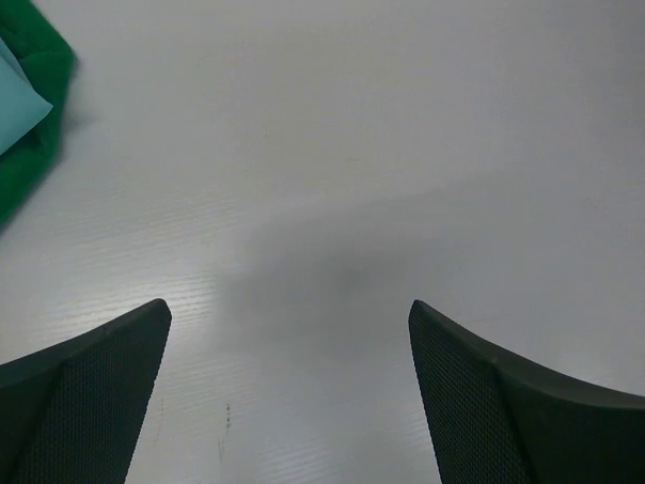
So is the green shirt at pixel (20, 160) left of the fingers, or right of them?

Hmm, left.

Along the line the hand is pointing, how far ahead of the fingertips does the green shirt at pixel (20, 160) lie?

It's 17.2 centimeters.

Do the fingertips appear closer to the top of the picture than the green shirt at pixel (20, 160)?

No.

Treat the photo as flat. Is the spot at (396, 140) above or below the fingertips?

In the photo, the spot at (396, 140) is above the fingertips.

